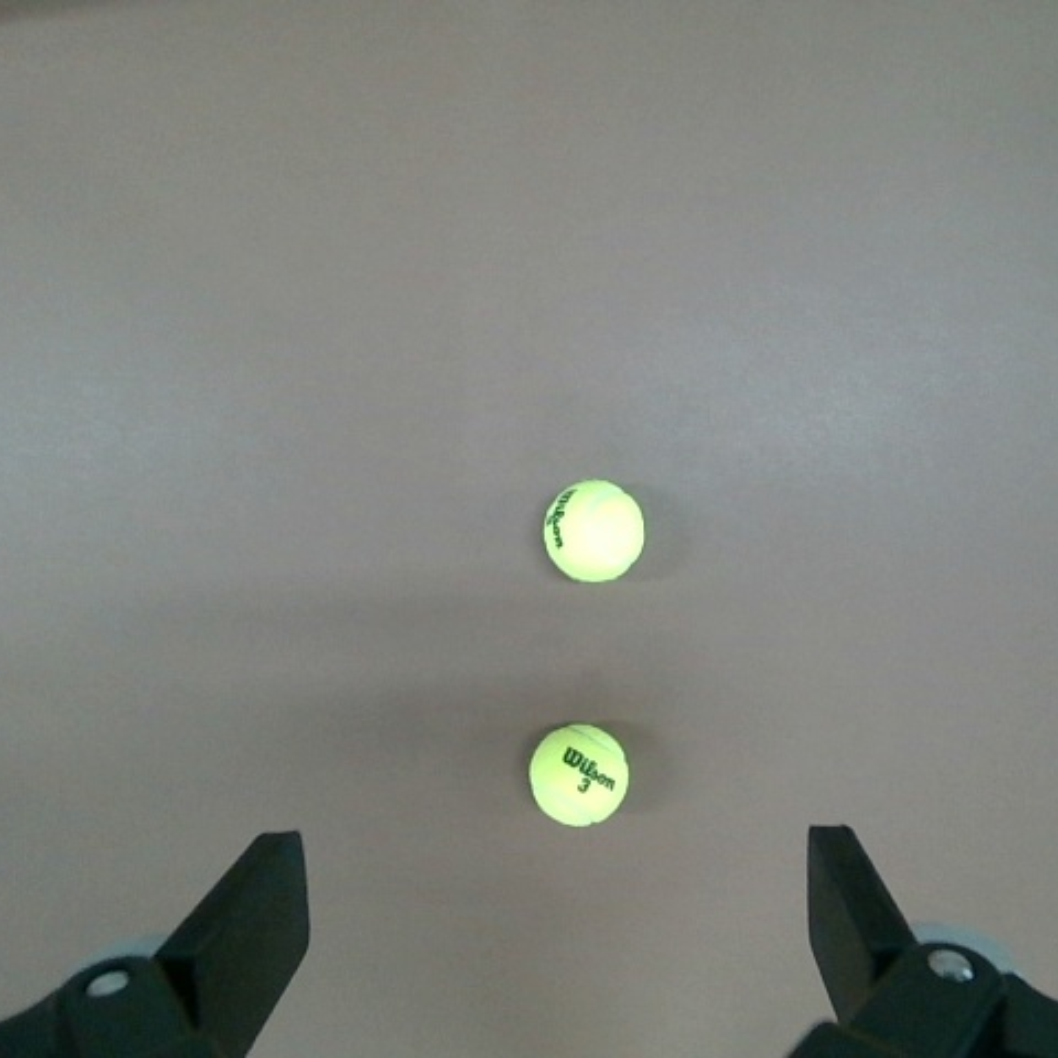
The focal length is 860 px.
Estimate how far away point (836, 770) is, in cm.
61.5
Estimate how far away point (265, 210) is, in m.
0.609
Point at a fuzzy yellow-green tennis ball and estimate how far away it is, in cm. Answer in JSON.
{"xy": [576, 765], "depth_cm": 57.3}
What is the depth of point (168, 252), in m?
0.616
